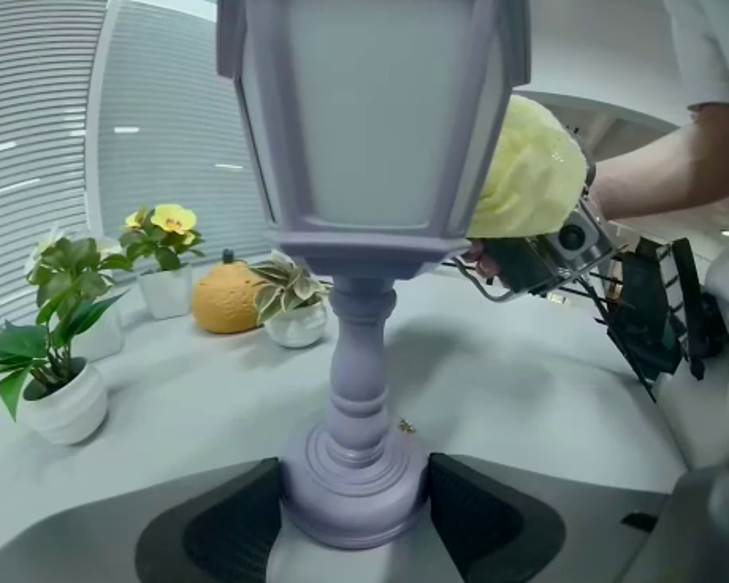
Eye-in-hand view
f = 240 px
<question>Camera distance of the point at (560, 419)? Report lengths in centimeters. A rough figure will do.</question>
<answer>13 centimeters.</answer>
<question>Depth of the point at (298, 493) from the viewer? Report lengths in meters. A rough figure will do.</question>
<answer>0.08 meters.</answer>
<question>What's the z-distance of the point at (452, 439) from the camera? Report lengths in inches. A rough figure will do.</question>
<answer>5 inches.</answer>
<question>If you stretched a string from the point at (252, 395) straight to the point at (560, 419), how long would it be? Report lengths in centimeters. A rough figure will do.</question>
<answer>23 centimeters.</answer>
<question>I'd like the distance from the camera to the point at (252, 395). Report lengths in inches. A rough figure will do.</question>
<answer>6 inches.</answer>
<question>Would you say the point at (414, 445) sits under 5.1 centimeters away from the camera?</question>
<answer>No.</answer>
